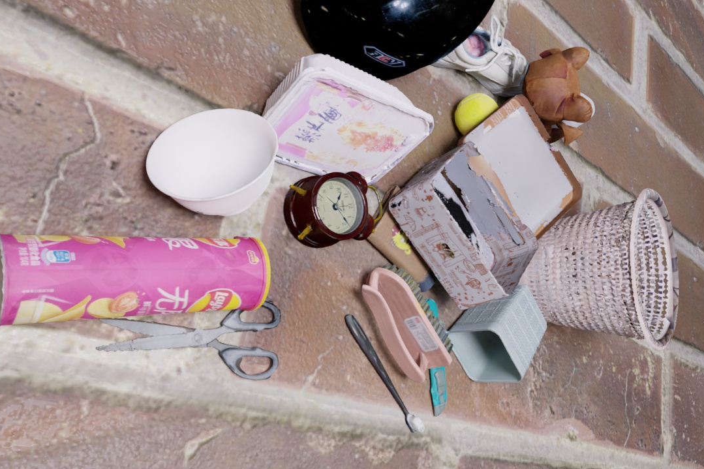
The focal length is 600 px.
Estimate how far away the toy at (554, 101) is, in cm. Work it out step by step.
Edge pixels: (566, 48), (565, 144)
Real size across the view ≈ 14.6 cm
Size in pixels = √((566 − 565)² + (144 − 48)²) = 96 px
Depth = focal length × real size / size in pixels = 600 × 14.6 / 96 = 91.2 cm
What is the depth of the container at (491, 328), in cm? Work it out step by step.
Edge pixels: (458, 362), (546, 321)
Real size across the view ≈ 13.3 cm
Size in pixels = √((546 − 458)² + (362 − 321)²) = 97 px
Depth = focal length × real size / size in pixels = 600 × 13.3 / 97 = 82.3 cm
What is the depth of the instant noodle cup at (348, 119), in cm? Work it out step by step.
Edge pixels: (270, 95), (403, 159)
Real size across the view ≈ 16.2 cm
Size in pixels = √((403 − 270)² + (159 − 95)²) = 148 px
Depth = focal length × real size / size in pixels = 600 × 16.2 / 148 = 65.7 cm
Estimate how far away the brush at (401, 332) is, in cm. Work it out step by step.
Edge pixels: (372, 269), (430, 369)
Real size across the view ≈ 13.7 cm
Size in pixels = √((430 − 372)² + (369 − 269)²) = 116 px
Depth = focal length × real size / size in pixels = 600 × 13.7 / 116 = 70.9 cm
